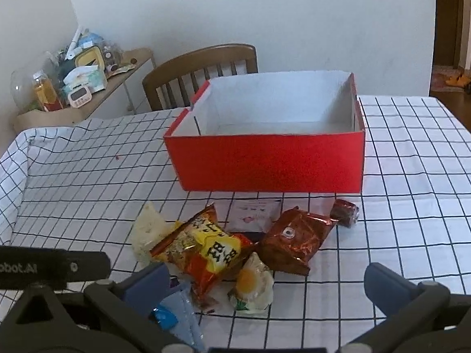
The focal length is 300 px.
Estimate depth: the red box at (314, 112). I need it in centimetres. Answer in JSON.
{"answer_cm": 57.1}

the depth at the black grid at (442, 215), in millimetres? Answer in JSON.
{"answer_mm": 376}

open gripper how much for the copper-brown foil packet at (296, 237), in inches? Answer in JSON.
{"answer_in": 2.3}

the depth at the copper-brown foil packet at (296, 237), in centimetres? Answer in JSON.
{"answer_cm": 33.0}

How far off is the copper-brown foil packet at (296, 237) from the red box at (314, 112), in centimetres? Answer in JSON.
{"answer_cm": 32.3}

